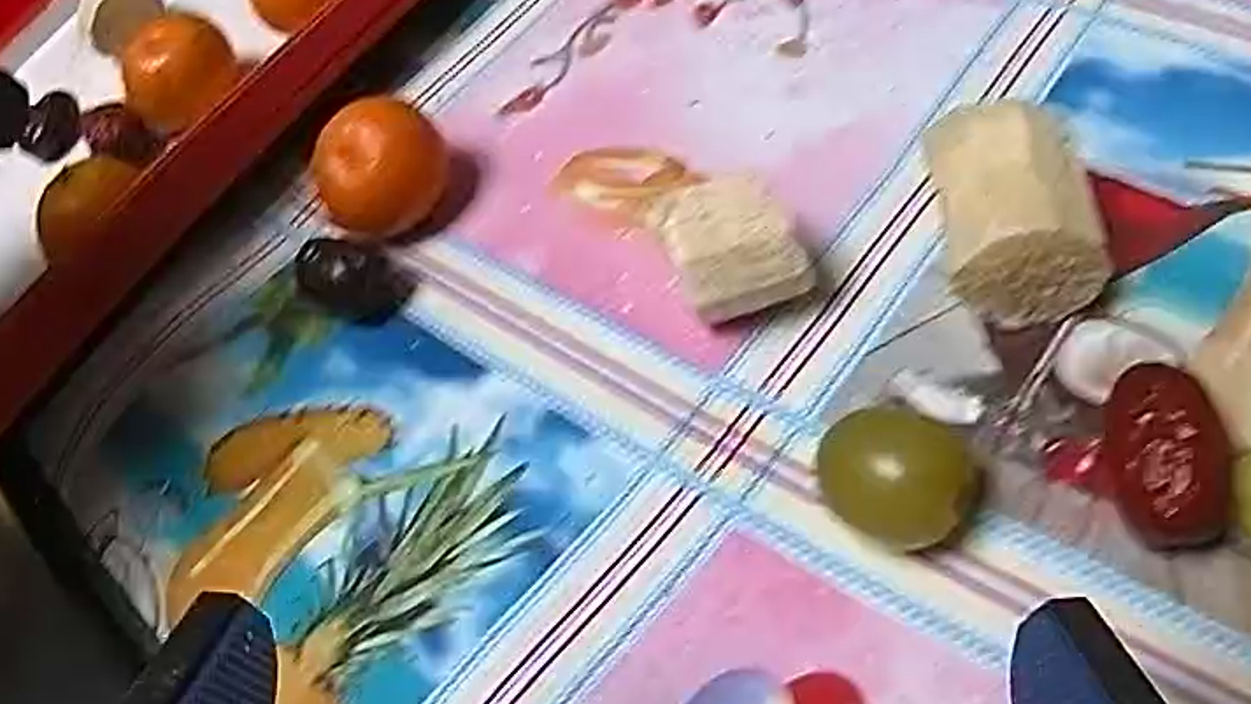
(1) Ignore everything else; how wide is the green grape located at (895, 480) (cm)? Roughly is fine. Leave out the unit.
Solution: 3
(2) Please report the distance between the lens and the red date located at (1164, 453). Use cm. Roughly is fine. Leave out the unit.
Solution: 16
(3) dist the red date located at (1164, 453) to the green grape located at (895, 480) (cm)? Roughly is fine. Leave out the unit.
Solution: 4
